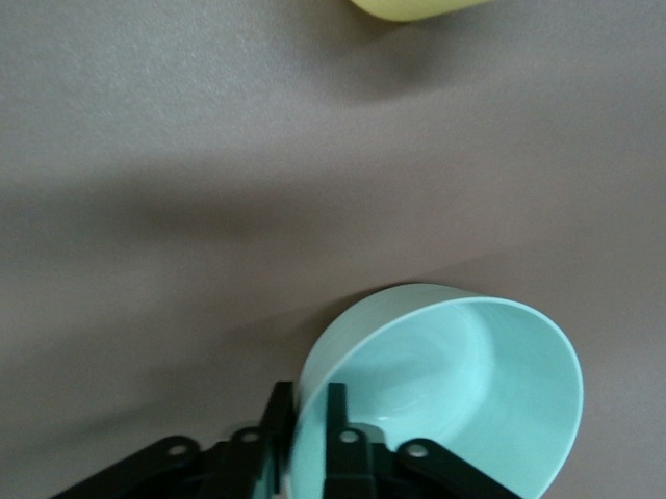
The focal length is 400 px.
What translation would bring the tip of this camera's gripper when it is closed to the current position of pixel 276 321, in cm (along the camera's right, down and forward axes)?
(-1.5, -3.3, 0.8)

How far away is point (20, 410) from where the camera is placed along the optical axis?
0.516 ft

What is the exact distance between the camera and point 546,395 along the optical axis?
0.541 feet

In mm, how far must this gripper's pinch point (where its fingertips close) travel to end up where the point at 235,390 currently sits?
37

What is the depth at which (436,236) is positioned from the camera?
0.18 m

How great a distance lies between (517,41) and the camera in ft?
0.53

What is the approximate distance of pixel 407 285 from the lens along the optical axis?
0.557ft

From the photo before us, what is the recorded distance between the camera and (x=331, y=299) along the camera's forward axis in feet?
0.57

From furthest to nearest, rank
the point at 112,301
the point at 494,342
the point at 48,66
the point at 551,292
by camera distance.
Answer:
1. the point at 551,292
2. the point at 494,342
3. the point at 112,301
4. the point at 48,66

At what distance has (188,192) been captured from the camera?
0.15 meters

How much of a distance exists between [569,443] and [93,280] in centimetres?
19.5

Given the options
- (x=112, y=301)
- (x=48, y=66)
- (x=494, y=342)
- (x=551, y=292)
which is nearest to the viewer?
(x=48, y=66)

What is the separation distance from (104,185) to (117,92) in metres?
0.03

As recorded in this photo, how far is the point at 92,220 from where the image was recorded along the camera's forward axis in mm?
143

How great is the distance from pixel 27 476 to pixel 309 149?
0.18 meters

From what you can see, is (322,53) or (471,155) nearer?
(322,53)

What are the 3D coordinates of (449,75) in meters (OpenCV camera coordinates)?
(0.044, -0.070, 0.158)

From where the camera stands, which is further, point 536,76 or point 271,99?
point 536,76

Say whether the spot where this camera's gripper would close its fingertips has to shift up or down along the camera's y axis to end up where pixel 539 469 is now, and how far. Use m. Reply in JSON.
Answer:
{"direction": "down", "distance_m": 0.025}

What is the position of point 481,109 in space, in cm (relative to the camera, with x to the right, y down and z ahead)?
(6.0, -6.0, 16.6)

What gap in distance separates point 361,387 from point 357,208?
7.8 centimetres

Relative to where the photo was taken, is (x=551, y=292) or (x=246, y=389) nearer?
(x=246, y=389)

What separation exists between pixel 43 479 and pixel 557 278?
0.825 ft

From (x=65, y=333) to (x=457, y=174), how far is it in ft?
0.56

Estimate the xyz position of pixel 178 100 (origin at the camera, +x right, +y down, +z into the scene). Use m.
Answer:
(-0.055, -0.053, 0.139)

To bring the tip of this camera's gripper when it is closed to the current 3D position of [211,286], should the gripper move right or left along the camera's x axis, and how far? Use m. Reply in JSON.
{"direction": "left", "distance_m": 0.039}

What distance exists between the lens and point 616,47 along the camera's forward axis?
6.82 inches
